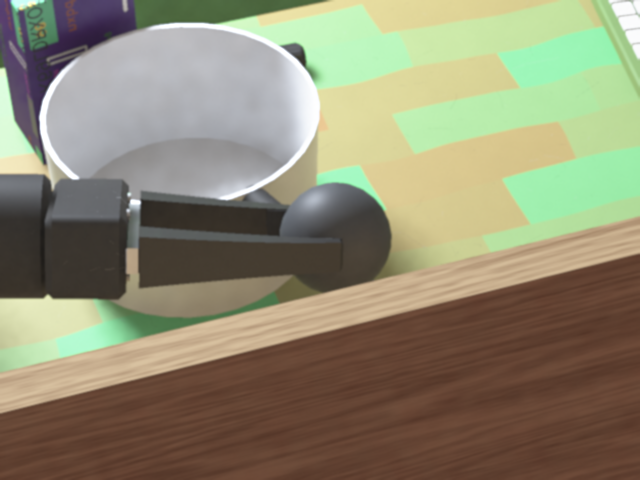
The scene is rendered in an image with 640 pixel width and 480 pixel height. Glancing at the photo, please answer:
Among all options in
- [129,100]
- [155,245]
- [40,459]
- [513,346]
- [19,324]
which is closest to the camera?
[40,459]

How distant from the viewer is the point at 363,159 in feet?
4.457

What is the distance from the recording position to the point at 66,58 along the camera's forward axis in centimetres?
129.7

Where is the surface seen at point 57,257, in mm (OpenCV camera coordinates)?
(-124, 8, 805)

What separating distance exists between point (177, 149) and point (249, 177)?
0.067 m

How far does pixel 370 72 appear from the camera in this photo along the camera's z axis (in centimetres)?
143.4

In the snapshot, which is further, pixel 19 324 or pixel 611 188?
pixel 611 188

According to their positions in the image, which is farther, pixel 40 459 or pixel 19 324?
pixel 19 324

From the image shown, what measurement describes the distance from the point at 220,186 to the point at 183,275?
1.717ft

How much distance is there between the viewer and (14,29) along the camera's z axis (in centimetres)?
127.5

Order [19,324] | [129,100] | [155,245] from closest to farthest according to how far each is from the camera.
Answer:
[155,245] < [19,324] < [129,100]

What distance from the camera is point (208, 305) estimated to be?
1.234 meters

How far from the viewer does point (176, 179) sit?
1338 mm

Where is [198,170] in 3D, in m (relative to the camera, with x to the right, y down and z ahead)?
(-0.096, -0.055, 1.345)

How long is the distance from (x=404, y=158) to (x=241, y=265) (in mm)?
558

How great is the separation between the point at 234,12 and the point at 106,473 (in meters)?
1.249

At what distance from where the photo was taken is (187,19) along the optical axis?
6.182ft

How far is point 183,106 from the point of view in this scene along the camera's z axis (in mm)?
1349

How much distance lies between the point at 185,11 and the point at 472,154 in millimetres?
608

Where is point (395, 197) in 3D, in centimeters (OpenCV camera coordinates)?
(5.9, -3.3, 132.8)

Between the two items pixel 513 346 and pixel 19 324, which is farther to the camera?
pixel 19 324

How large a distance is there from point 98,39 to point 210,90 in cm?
9.7

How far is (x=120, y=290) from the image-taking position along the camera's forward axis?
81.3 centimetres
